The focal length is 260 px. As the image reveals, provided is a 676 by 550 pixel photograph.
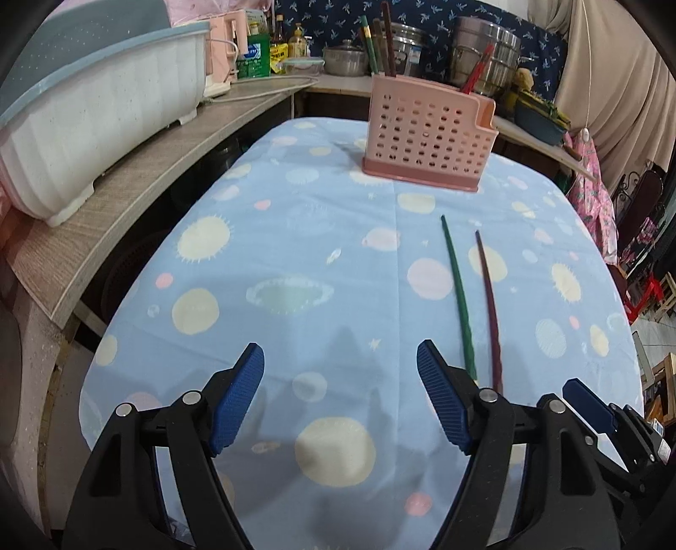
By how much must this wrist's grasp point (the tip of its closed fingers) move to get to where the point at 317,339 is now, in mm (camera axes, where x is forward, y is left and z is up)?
(66, 16, -16)

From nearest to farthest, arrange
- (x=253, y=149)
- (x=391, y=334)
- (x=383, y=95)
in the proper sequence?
(x=391, y=334) → (x=383, y=95) → (x=253, y=149)

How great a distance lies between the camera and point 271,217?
11.05 inches

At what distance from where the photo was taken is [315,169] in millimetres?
351

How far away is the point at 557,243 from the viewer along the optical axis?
0.960 feet

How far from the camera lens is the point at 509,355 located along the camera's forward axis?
0.189m

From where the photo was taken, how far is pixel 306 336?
0.198 m

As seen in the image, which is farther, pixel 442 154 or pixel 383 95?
pixel 442 154

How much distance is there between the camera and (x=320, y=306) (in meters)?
0.215

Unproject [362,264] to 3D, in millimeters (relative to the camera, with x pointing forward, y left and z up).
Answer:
(246, -22, 10)

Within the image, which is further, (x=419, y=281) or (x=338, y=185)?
(x=338, y=185)

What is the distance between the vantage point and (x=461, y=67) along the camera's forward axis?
2.091 feet

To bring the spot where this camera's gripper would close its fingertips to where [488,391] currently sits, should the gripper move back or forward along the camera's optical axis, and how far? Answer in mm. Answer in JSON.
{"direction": "back", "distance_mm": 60}

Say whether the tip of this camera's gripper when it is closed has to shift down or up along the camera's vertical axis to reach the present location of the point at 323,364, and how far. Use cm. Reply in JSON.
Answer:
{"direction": "down", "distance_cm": 3.2}

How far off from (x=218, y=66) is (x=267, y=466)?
31.92 inches

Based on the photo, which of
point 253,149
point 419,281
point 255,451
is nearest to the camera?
point 255,451

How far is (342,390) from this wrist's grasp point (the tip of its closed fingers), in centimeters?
6.4

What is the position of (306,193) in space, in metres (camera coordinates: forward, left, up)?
(0.311, 0.040, 0.100)

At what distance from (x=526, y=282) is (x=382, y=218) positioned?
0.186m

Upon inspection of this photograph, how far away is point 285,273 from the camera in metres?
0.235

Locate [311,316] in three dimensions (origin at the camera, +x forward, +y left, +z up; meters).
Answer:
(0.209, 0.022, -0.034)

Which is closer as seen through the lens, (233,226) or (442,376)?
(442,376)

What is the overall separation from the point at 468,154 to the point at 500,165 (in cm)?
22.2

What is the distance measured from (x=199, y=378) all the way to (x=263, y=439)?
6.8cm

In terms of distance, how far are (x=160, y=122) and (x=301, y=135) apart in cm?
25.9

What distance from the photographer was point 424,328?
20.6 centimetres

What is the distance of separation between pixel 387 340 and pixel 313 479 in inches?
4.74
